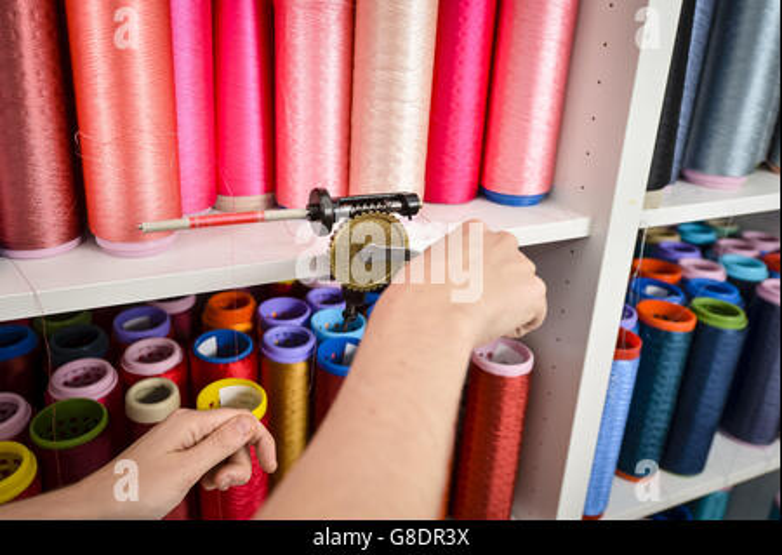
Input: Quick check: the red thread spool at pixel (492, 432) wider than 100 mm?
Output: no
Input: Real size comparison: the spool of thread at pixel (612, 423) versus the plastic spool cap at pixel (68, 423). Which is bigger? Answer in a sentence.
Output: Between the spool of thread at pixel (612, 423) and the plastic spool cap at pixel (68, 423), the physically larger object is the spool of thread.
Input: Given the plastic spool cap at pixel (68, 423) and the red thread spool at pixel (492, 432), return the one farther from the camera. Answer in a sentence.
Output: In this photo, of the plastic spool cap at pixel (68, 423) and the red thread spool at pixel (492, 432), the more distant one is the red thread spool.
